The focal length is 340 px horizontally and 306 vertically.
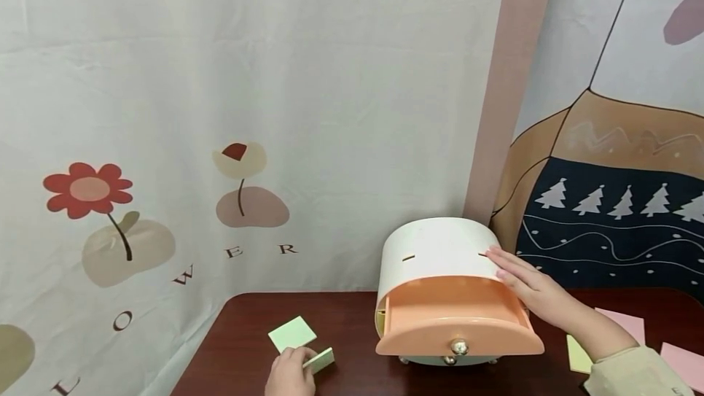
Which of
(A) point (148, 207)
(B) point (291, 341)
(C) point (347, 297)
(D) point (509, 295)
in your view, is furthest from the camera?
(C) point (347, 297)

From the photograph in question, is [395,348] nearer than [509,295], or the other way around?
[395,348]

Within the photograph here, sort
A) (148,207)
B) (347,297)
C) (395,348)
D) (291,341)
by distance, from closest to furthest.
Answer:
(395,348) < (148,207) < (291,341) < (347,297)

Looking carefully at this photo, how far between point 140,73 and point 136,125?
0.081 meters

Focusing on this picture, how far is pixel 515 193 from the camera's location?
59.6 centimetres

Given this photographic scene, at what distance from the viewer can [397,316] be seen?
1.632 feet

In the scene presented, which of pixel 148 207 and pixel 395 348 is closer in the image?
pixel 395 348

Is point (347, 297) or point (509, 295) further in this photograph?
point (347, 297)

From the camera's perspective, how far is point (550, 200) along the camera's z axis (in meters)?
0.602

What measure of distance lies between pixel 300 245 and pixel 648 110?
644 millimetres

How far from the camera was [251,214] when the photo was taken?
68.6 centimetres

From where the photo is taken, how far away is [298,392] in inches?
18.71

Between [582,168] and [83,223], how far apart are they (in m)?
0.790

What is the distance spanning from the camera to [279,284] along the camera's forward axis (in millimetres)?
801

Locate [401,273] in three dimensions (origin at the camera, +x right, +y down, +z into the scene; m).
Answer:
(0.075, 0.128, 0.511)

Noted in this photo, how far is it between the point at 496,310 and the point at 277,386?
34.4 cm

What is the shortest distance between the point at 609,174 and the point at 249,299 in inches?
31.33

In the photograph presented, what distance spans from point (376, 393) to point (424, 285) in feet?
0.748

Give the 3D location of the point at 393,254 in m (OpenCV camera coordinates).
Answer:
(0.069, 0.104, 0.564)

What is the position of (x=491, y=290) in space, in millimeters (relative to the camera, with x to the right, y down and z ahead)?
(218, 160, 515)

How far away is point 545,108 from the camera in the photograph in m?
0.506

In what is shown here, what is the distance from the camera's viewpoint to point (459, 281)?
539 mm

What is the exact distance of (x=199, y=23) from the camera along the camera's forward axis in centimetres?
49.6
